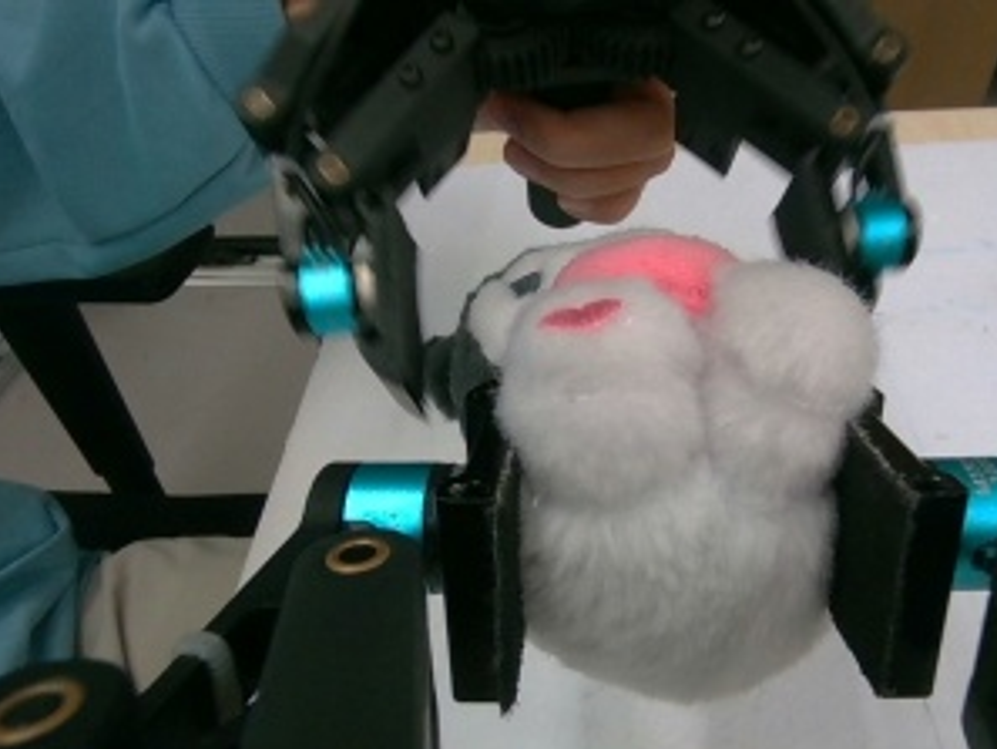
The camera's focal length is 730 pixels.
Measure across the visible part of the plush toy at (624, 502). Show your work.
True size ≈ 6.3 cm
Opposite edges: (591, 674), (676, 235)
Size in pixels = sqrt((676 - 591)^2 + (674 - 235)^2) = 447 px
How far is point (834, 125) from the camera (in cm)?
15.5
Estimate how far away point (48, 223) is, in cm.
34.8
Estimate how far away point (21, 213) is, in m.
0.34
